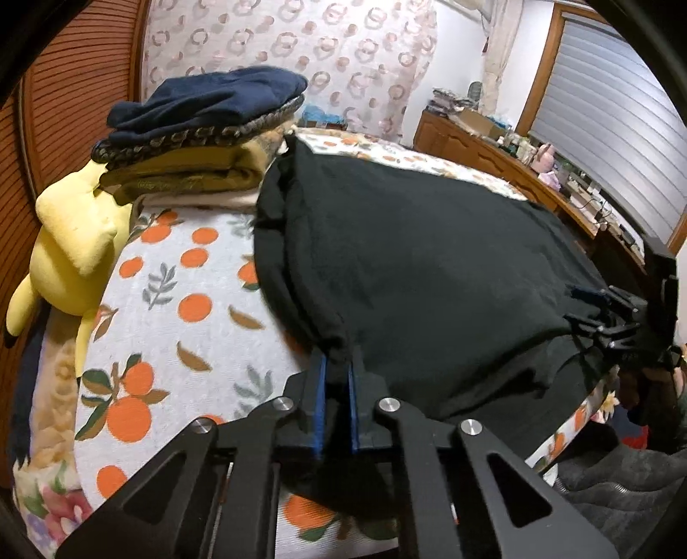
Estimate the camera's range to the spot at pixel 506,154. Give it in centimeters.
Roughly 141.7 centimeters.

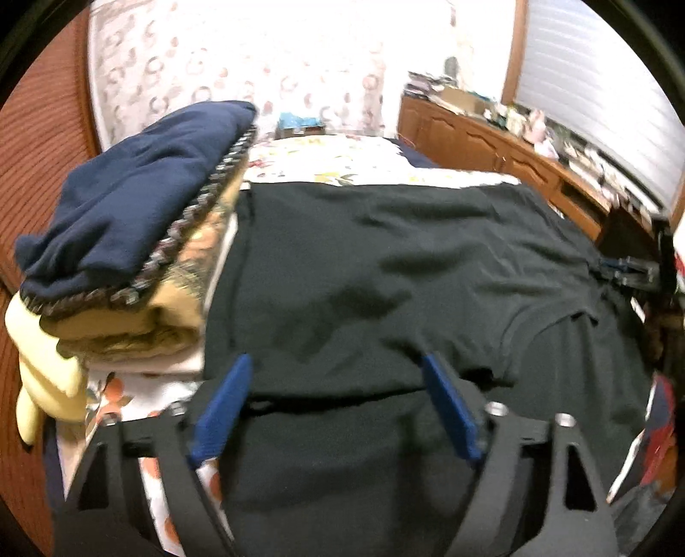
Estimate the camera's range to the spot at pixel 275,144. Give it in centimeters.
Roughly 118.1 centimeters.

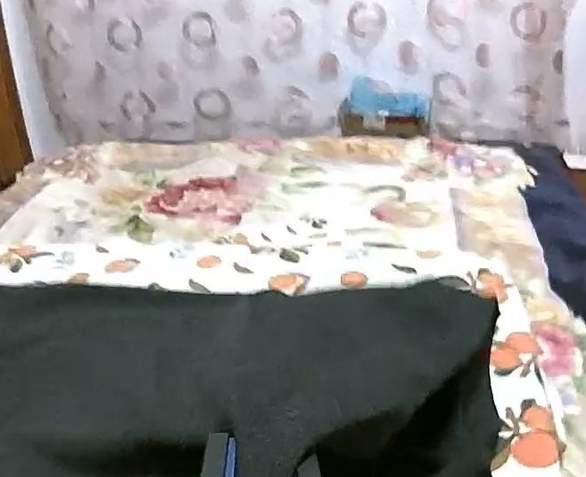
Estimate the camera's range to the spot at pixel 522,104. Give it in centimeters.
Roughly 205.0 centimeters.

